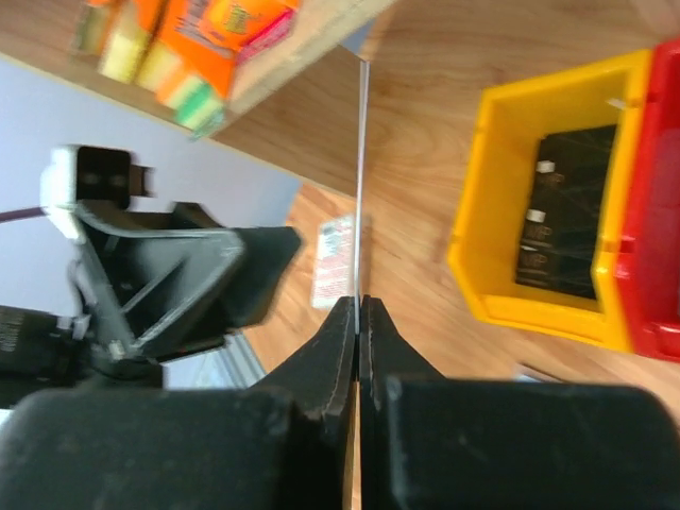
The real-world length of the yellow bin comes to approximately 7.1 in.
